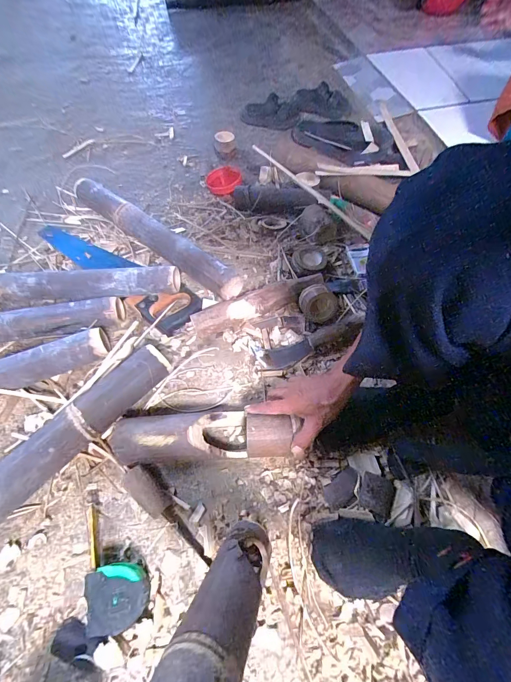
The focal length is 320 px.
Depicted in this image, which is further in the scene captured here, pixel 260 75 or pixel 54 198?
pixel 260 75

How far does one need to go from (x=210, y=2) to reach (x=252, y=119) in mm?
570

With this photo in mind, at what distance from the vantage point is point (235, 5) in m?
1.023

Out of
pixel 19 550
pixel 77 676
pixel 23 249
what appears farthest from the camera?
pixel 23 249

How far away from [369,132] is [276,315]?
68.0cm

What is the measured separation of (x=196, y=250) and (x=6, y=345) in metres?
0.427

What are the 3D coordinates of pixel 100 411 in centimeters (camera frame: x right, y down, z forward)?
(-25.5, 11.5, 52.3)

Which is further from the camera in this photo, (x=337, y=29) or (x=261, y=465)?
(x=337, y=29)

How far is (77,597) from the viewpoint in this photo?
0.458 meters

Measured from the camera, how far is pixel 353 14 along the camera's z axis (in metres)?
1.110

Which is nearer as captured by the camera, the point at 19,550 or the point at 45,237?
the point at 19,550

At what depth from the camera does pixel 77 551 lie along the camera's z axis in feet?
1.588

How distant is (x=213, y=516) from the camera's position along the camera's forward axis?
0.512 meters

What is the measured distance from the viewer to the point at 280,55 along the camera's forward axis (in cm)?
115.4

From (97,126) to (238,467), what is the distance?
1022 millimetres

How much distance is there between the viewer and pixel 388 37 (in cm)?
124.2

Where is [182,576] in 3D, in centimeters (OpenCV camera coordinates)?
(-10.9, 35.0, 47.4)

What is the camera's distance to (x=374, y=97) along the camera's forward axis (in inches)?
40.12

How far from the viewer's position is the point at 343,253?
0.763 m

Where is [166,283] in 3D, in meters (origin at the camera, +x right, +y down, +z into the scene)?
(-0.179, -0.115, 0.643)

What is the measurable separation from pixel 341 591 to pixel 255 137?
108.4 centimetres

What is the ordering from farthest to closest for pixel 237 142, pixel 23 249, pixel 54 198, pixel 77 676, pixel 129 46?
pixel 129 46
pixel 237 142
pixel 54 198
pixel 23 249
pixel 77 676

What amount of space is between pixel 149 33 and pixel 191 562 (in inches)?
60.40
